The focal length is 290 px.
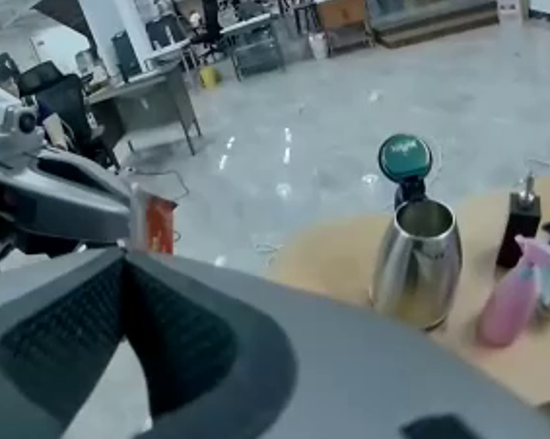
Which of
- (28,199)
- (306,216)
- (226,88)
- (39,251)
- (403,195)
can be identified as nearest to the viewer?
(28,199)

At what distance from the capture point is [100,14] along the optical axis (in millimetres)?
3186

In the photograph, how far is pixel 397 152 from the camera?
543mm

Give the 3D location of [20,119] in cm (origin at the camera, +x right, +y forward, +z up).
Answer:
(-16.4, 13.6, 5.7)

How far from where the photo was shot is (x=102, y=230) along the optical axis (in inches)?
5.82

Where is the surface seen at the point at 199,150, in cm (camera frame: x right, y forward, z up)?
(-62.3, 245.8, 57.2)

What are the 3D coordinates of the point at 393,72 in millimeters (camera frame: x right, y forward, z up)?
(1232, 2779, 1282)

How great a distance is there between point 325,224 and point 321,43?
12.446ft

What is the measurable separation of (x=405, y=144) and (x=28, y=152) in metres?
0.565

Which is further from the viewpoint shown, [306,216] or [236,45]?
[236,45]

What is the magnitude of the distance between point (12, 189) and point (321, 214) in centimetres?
152.2

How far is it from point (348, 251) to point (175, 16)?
4581 mm

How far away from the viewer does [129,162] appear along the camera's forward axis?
8.215ft

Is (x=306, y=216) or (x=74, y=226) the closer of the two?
(x=74, y=226)

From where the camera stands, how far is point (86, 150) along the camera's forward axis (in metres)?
1.486

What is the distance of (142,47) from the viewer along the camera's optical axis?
3688 mm

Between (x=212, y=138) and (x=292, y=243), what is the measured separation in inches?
79.30

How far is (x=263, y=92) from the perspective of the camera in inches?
130.23

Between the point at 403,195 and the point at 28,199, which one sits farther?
the point at 403,195

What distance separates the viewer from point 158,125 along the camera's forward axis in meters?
2.368

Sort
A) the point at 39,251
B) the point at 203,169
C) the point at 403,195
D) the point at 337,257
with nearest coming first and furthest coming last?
the point at 39,251 < the point at 403,195 < the point at 337,257 < the point at 203,169

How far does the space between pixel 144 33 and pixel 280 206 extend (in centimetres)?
389.7

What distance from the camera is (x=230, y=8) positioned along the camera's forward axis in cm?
385.1
